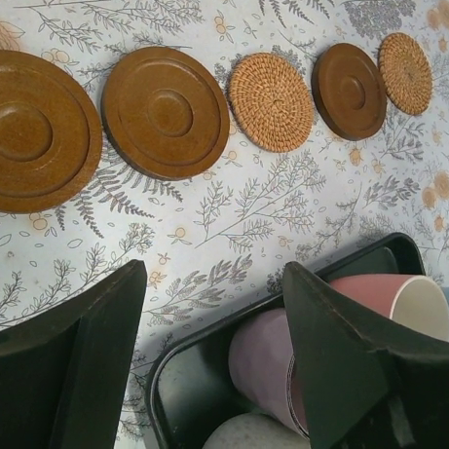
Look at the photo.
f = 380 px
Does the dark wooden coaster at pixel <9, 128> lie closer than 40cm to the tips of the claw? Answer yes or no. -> yes
